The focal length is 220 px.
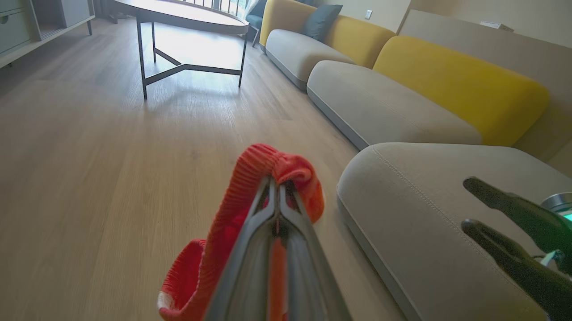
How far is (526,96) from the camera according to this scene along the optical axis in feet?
3.63

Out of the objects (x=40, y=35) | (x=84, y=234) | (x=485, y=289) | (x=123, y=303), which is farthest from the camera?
(x=40, y=35)

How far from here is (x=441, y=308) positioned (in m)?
0.48

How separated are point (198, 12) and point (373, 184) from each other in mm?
1392

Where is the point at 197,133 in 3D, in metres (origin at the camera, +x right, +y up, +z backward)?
(-0.443, 0.101, -1.118)

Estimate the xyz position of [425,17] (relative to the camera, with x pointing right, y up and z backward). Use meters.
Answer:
(1.218, 1.179, -1.846)

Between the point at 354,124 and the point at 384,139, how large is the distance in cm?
24.4

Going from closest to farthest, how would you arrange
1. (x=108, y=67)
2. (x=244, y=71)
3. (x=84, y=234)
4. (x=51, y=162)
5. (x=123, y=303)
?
1. (x=123, y=303)
2. (x=84, y=234)
3. (x=51, y=162)
4. (x=108, y=67)
5. (x=244, y=71)

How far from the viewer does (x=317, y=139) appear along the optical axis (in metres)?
1.36

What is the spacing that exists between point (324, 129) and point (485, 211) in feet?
3.47

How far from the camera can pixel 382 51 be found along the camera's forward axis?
186.3 cm

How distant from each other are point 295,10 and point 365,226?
2826mm

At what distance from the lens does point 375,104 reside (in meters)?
1.18

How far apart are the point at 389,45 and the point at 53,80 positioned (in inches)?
91.88

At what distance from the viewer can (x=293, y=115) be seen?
1.56 meters

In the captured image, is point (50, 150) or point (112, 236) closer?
point (112, 236)

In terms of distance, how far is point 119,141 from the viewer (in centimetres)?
94.2

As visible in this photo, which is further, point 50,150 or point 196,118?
point 196,118

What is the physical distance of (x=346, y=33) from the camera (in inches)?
88.34

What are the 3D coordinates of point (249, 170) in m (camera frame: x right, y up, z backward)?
(-0.018, -0.008, -0.111)

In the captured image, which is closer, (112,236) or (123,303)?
(123,303)

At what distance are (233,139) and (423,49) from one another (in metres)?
1.51

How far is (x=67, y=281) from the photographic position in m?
0.51
